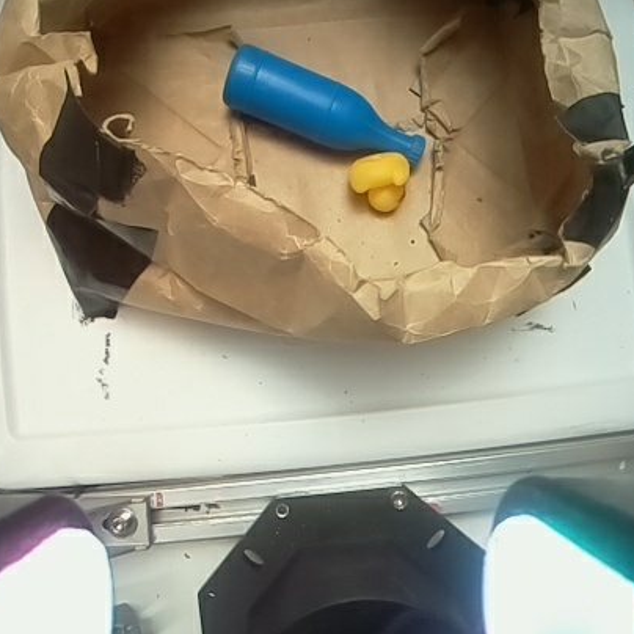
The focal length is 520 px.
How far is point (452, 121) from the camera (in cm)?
28.9
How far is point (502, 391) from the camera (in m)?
0.28
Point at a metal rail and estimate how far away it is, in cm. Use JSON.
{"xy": [463, 484], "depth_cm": 27.8}
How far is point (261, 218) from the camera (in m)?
0.19
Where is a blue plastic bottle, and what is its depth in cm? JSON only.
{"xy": [313, 105], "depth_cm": 26.7}
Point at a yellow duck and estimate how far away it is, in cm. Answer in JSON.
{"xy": [378, 179], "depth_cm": 27.1}
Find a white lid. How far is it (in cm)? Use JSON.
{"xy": [275, 397], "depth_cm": 28.0}
